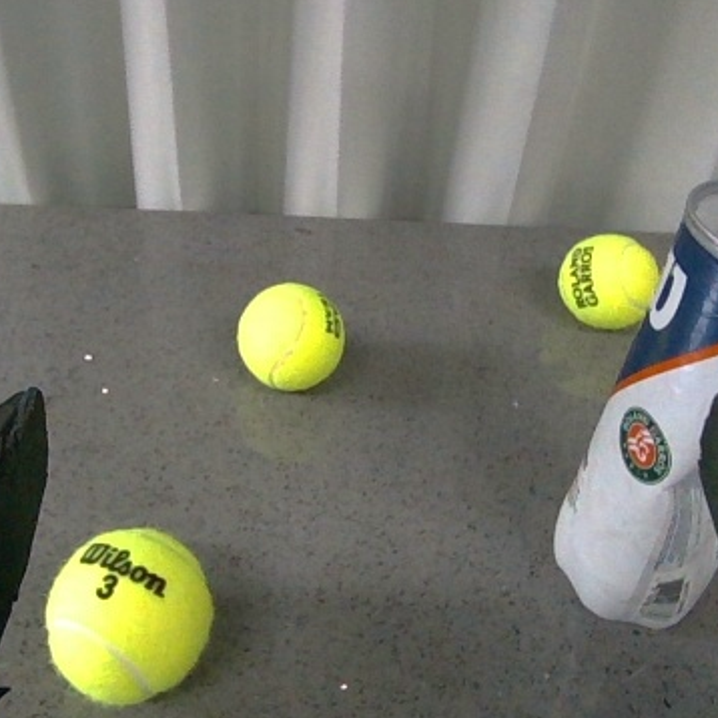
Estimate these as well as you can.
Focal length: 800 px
How far away along the pointing direction is the Wilson ball at <131, 616> from the gripper fingertips? About 4.8 inches.
Identify whether the Wilson ball at <131, 616> is left or right of the gripper in the image. Left.
